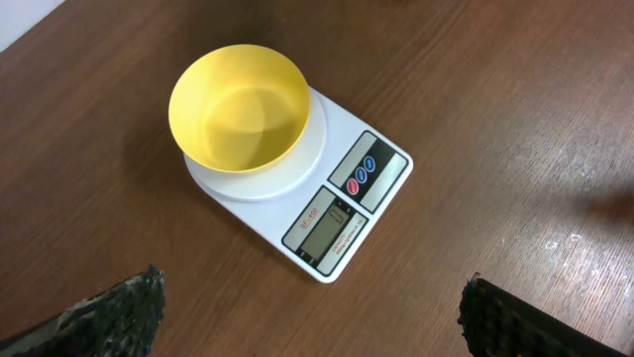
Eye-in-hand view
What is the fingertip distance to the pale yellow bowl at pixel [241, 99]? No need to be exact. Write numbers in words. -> Two hundred sixty millimetres.
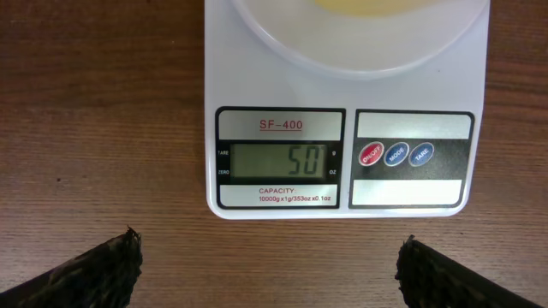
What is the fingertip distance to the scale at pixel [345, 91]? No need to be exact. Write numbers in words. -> Ninety-three millimetres.
